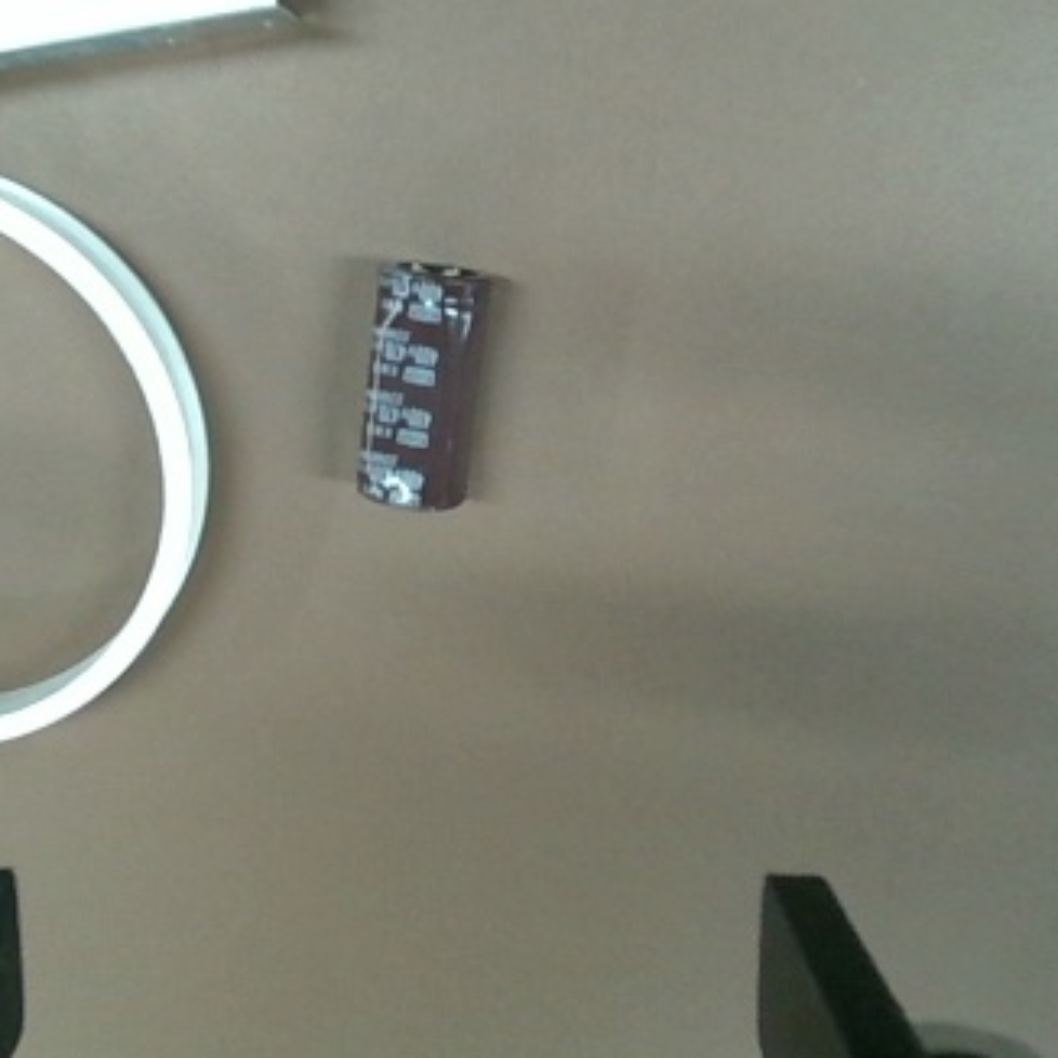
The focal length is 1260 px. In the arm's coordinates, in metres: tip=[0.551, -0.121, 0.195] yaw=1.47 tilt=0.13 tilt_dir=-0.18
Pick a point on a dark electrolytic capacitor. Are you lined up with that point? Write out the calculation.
Dark electrolytic capacitor: at (410, 455)
Going straight down, the gripper lands at: (438, 532)
Gap right in the image ≈ -0.006 m
Gap up in the image ≈ 0.029 m
Image right, in the arm's axes = (cos(yaw), sin(yaw)) = (cos(1.47), sin(1.47)) = (0.101, 0.995)
Image up, in the arm's axes = (-sin(yaw), cos(yaw)) = (-0.995, 0.101)
Move = gap right × image right + gap up × image up = -0.006 × (0.101, 0.995) + 0.029 × (-0.995, 0.101) = (-0.029, -0.003) m
New position = tip + move = (0.551, -0.121) + (-0.029, -0.003) = (0.522, -0.124) m
Length of the move = √((-0.029)² + (-0.003)²) = 0.029 m
Lined up (within 0.02 m)? 0.029 ≥ 0.02, so no
